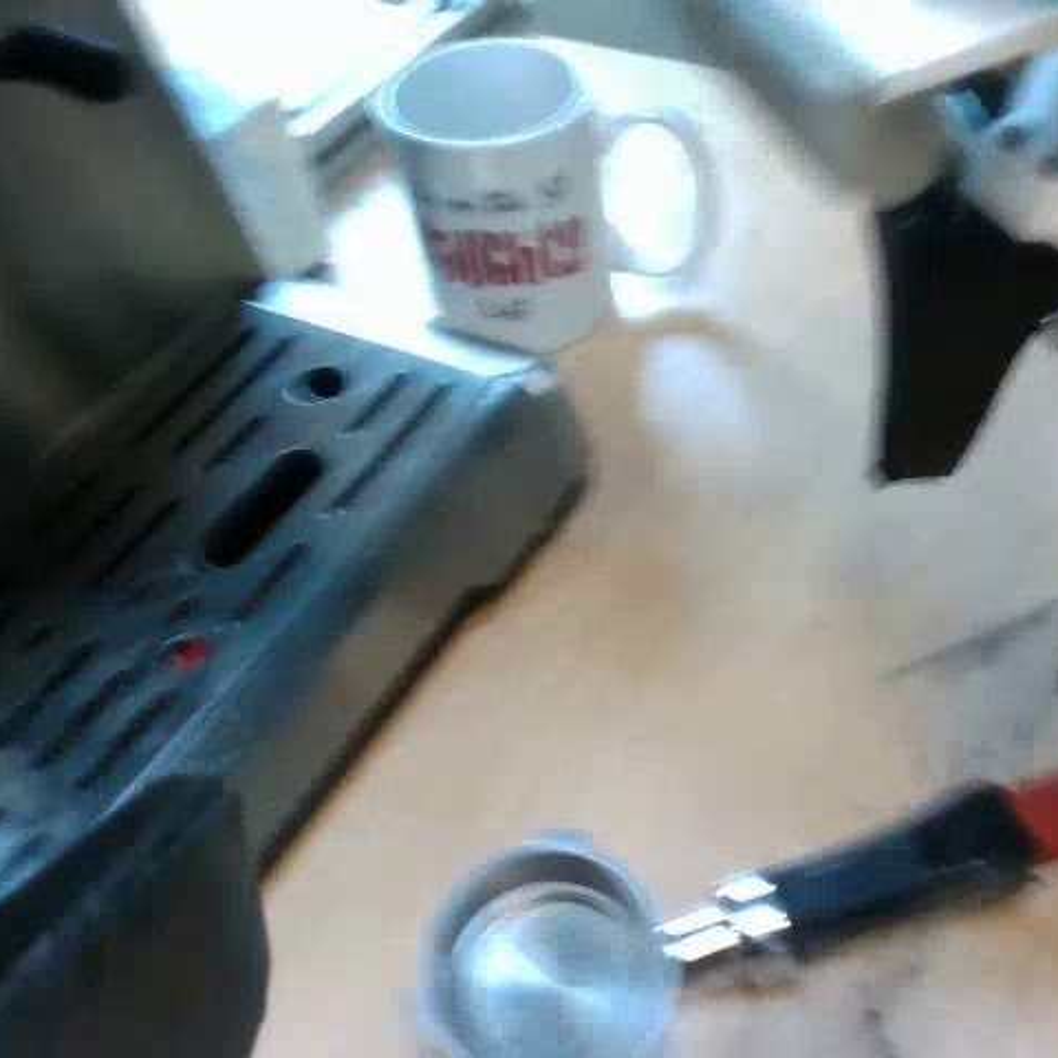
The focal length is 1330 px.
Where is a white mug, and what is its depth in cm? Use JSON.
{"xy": [508, 199], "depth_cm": 48.9}
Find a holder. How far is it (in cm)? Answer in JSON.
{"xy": [552, 970], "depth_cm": 33.9}
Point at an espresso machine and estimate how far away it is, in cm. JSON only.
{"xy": [56, 265], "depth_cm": 41.2}
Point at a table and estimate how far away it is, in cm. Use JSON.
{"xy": [761, 620], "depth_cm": 44.0}
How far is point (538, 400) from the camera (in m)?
0.442
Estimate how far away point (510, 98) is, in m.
0.537
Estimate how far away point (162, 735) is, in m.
0.351
